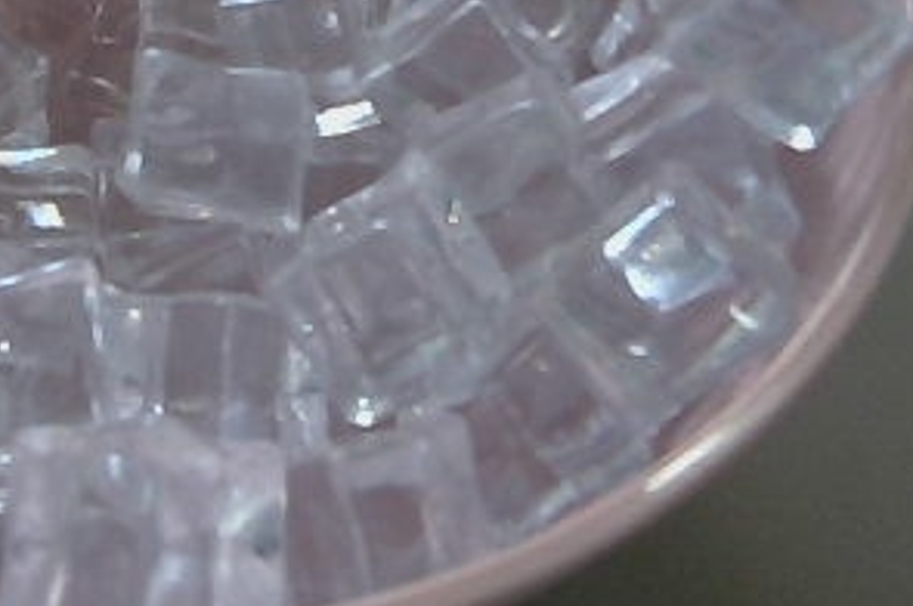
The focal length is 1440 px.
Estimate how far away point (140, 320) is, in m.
0.17
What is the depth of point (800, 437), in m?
0.24
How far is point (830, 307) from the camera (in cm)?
14.5
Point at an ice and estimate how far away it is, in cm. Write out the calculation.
Pixel: (143, 527)
Edges: (7, 528), (280, 528)
Apparent size = 280 - 7 = 273 px
Physical size ≈ 2.8 cm
Distance from the camera = focal length × physical size / apparent size = 1440 × 2.8 / 273 = 14.8 cm
